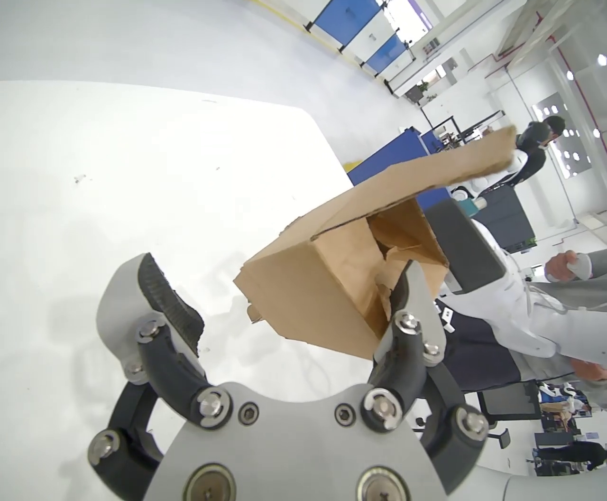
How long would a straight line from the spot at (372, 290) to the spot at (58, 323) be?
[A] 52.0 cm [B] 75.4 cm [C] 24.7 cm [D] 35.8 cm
C
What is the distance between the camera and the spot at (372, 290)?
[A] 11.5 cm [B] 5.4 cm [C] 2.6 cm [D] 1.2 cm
A
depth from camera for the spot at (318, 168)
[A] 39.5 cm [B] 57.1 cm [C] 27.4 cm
B
